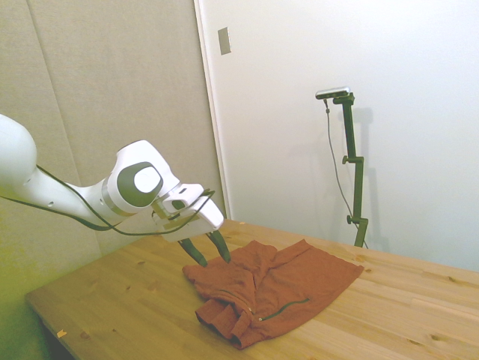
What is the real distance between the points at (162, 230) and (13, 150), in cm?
39.8
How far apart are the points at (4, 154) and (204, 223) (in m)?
0.375
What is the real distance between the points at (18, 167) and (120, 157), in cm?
20.9
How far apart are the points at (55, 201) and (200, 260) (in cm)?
35.9
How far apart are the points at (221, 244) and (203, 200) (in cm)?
12.1
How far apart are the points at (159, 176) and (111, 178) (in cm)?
9.3
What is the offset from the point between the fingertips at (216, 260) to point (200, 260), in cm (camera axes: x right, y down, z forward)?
-4.3, 0.4, 1.4
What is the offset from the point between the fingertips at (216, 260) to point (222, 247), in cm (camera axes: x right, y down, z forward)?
1.8, -4.2, -4.5
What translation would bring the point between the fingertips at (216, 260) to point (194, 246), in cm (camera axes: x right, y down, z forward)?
-5.6, -3.2, 1.5
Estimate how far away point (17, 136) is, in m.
0.416
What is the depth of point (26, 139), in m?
0.429
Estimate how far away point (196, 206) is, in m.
0.630
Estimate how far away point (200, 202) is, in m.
0.642
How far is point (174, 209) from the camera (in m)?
0.649
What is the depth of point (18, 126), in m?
0.426
